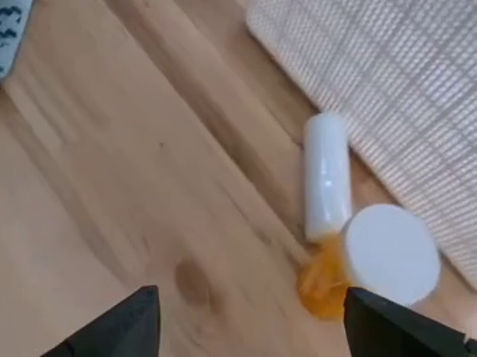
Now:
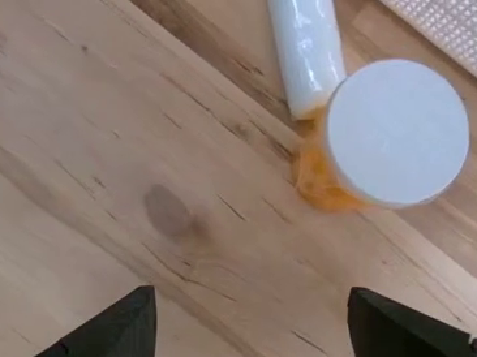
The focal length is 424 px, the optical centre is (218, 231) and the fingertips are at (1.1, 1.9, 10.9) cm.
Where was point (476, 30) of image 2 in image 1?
[443, 213]
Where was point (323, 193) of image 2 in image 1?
[326, 293]
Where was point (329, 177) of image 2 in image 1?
[336, 275]
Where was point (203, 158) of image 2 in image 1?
[232, 250]
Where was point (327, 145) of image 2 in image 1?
[344, 247]
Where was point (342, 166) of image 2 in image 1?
[353, 263]
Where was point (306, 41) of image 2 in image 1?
[328, 182]
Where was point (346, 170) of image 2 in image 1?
[355, 266]
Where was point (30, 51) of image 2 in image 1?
[121, 134]
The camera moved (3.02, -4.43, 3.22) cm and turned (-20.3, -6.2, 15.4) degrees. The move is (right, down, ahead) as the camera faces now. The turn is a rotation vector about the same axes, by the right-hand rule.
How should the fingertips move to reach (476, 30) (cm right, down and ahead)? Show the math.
Same point in image 1: (443, 213)
Lens distortion: small
With the camera's turn undone = (443, 213) rotated by (20.3, 6.2, -15.4) degrees = (498, -33)
Disparity in y = -33 - 30 = -63 px
Pixels from centre = -33 - 231 = -264 px
Depth = (focal length * move down - pixels from centre * move ahead) / disparity = (424 * (-4.43) - (-264) * 3.22) / (-63) = (-1878.32 - (-850.08)) / (-63) = -1028.24 / (-63) = 16.3 cm
Right of the camera = (x - centre x) * depth / focal length = (476 - 218) * 16.3 / 424 = 9.9 cm
Down from the camera = (y - centre y) * depth / focal length = (30 - 231) * 16.3 / 424 = -7.7 cm
From the fingertips = (right, down, depth) - fingertips = (9.9, -7.7, 16.3) - (1.1, 1.9, 10.9) = (8.8, -9.6, 5.4) cm
Is that point where the fingertips would close? no
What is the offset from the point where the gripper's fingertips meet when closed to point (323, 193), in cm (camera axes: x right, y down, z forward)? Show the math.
Same point in image 1: (326, 293)
Lens distortion: small
With the camera's turn undone = (326, 293) rotated by (20.3, 6.2, -15.4) degrees = (372, 102)
Disparity in y = 102 - 193 = -91 px
Pixels from centre = 102 - 231 = -129 px
Depth = (focal length * move down - pixels from centre * move ahead) / disparity = (424 * (-4.43) - (-129) * 3.22) / (-91) = (-1878.32 - (-415.38)) / (-91) = -1462.94 / (-91) = 16.1 cm
Right of the camera = (x - centre x) * depth / focal length = (323 - 218) * 16.1 / 424 = 4.0 cm
Down from the camera = (y - centre y) * depth / focal length = (193 - 231) * 16.1 / 424 = -1.4 cm
From the fingertips = (right, down, depth) - fingertips = (4.0, -1.4, 16.1) - (1.1, 1.9, 10.9) = (2.9, -3.3, 5.2) cm
Is that point where the fingertips would close? no
